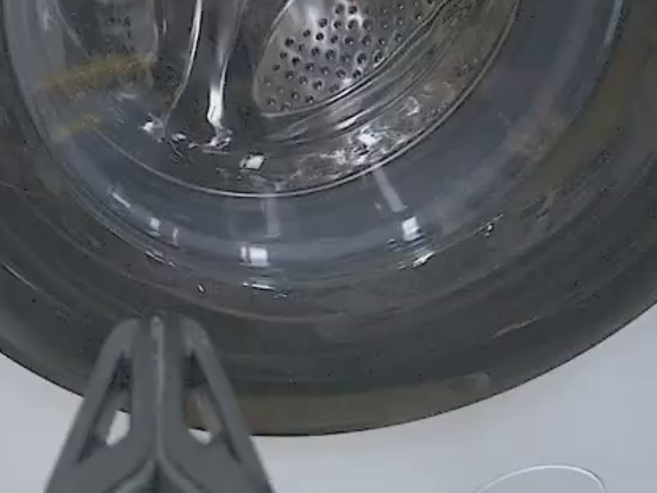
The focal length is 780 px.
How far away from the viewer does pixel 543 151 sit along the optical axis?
45.7 cm

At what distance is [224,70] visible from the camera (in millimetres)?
438

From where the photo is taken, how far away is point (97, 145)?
43.0 cm

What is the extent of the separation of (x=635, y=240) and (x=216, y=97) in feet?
0.785

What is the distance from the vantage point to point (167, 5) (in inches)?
16.10

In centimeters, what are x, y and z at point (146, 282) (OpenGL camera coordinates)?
(-10.7, -2.1, -43.9)

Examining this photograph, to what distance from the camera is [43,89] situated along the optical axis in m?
0.401

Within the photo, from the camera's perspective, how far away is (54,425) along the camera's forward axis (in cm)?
49.9

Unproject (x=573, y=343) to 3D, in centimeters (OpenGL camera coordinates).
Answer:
(13.6, -5.6, -47.4)

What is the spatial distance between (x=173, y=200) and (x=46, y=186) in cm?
8.1

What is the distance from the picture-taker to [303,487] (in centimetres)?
57.0

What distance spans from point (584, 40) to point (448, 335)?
0.565 feet

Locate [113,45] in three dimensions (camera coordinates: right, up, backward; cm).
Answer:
(-11.6, 10.8, -40.8)

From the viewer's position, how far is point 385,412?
19.09 inches

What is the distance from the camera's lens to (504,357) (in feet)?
1.557

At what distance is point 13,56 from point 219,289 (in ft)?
0.572

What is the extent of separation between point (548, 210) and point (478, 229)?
3.8 cm

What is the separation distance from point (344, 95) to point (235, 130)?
0.065 m
